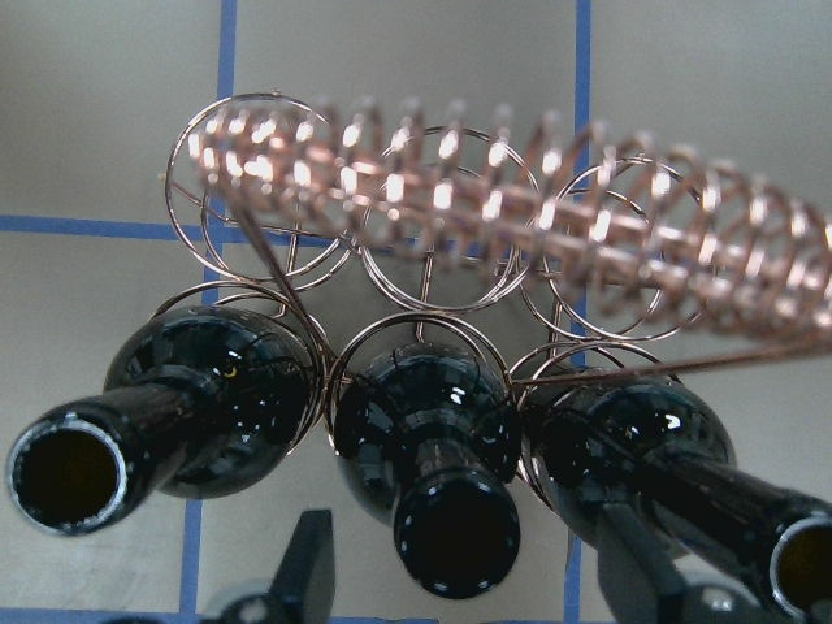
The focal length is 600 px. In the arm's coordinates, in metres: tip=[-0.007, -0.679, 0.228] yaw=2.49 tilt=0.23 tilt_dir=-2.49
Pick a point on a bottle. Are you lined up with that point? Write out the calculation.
Bottle: at (425, 423)
Going straight down, the gripper lands at: (464, 534)
Gap right in the picture ≈ -0.007 m
Gap up in the picture ≈ 0.026 m
Picture right, in the arm's axes = (cos(yaw), sin(yaw)) = (cos(2.49), sin(2.49)) = (-0.795, 0.606)
Picture up, in the arm's axes = (-sin(yaw), cos(yaw)) = (-0.606, -0.795)
Move = gap right × picture right + gap up × picture up = -0.007 × (-0.795, 0.606) + 0.026 × (-0.606, -0.795) = (-0.010, -0.025) m
Target = tip + move = (-0.007, -0.679) + (-0.010, -0.025) = (-0.017, -0.704) m
Length of the move = √((-0.010)² + (-0.025)²) = 0.027 m
Lined up (within 0.02 m)? 0.027 ≥ 0.02, so no
